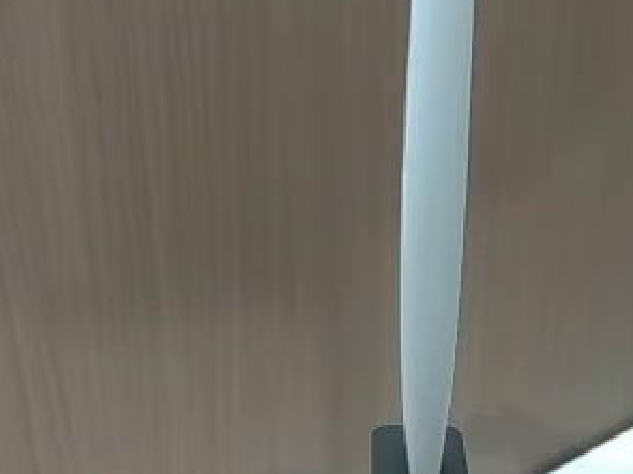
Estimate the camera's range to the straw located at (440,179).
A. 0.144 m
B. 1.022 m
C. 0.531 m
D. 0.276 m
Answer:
A
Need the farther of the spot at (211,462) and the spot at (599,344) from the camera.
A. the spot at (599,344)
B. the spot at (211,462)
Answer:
A
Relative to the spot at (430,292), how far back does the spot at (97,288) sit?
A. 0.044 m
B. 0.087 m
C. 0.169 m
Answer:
C
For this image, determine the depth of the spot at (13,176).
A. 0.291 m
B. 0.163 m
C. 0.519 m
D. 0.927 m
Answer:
A
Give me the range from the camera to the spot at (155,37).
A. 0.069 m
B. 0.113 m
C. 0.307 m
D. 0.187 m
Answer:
C
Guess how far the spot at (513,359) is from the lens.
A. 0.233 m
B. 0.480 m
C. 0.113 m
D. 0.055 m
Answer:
B
